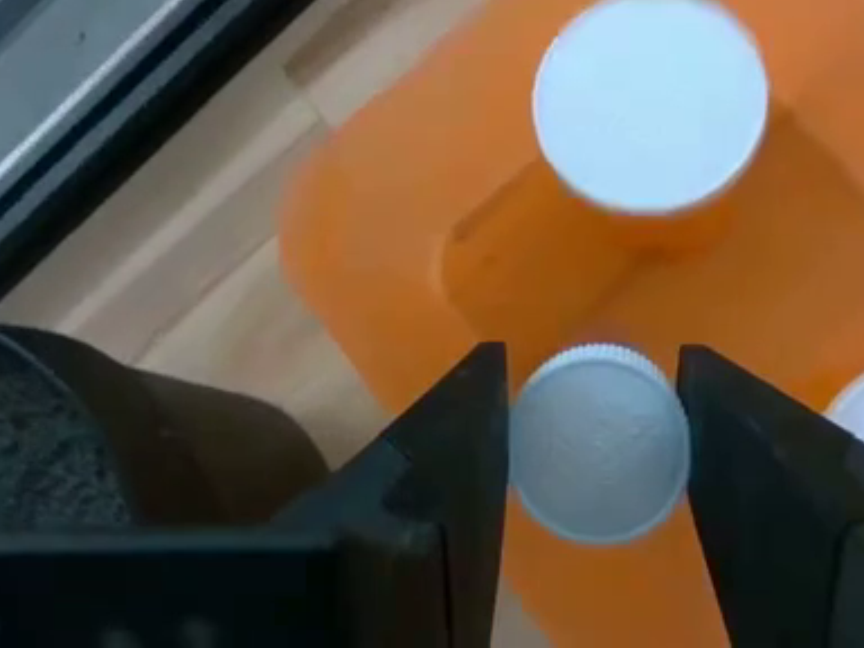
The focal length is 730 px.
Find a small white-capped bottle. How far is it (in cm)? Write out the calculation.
Pixel: (595, 444)
Opposite edges: (599, 345), (599, 543)
Size in pixels = 543 − 345 = 198 px
Physical size ≈ 2.7 cm
Distance from the camera = focal length × physical size ÷ size in pixels = 730 × 2.7 ÷ 198 = 10.0 cm
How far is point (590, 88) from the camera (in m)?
0.140
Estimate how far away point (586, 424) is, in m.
0.099
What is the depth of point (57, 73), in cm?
119.8
